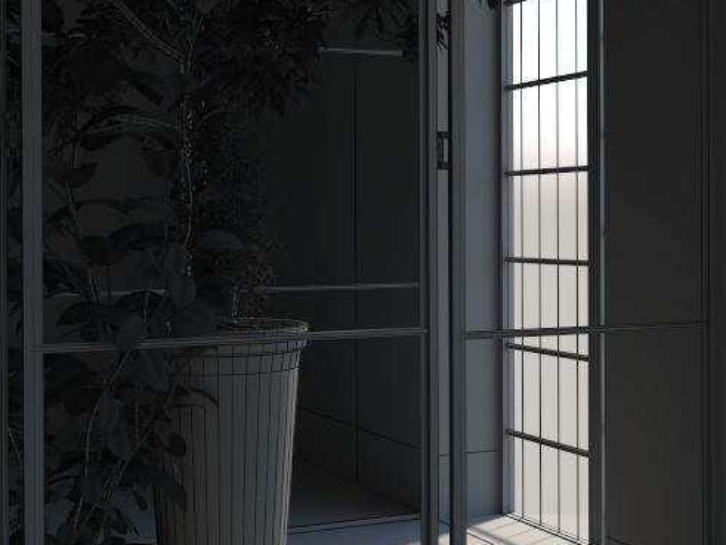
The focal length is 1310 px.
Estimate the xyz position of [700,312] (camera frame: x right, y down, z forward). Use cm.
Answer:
(108, 13, 415)

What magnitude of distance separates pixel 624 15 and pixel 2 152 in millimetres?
2267

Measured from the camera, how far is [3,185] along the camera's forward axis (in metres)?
3.23

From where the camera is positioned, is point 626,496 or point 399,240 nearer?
point 626,496

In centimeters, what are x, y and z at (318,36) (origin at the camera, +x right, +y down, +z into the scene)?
(-13, -69, 382)

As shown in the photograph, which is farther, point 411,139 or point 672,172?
point 411,139

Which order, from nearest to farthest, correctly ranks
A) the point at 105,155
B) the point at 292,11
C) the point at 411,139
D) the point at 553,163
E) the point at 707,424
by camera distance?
the point at 292,11
the point at 707,424
the point at 553,163
the point at 411,139
the point at 105,155

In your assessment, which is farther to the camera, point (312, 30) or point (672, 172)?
point (672, 172)

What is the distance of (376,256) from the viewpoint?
274 inches

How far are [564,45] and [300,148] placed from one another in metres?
2.44

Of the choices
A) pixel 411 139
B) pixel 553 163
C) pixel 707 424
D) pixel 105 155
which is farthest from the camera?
pixel 105 155

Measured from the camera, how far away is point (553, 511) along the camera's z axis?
608 centimetres

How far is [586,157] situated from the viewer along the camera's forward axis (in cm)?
576

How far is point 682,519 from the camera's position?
14.0 feet

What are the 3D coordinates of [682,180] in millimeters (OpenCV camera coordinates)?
(1041, -299, 4218)

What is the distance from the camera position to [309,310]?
7873 mm

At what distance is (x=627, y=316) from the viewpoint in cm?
452

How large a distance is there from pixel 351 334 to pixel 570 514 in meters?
2.72

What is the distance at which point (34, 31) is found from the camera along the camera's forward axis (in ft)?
10.6

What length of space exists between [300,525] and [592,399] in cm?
157

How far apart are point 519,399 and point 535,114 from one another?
1379mm

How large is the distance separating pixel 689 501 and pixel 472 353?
2.26 meters

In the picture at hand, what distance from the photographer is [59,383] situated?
4044 millimetres
